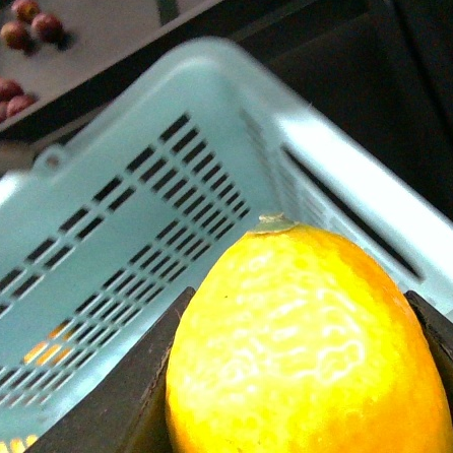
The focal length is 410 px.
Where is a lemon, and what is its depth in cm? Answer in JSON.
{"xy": [303, 356], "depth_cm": 6.3}
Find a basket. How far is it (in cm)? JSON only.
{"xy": [348, 183], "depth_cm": 19.1}
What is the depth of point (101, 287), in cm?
33.2
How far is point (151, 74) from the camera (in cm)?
24.8
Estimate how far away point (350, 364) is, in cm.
6.3
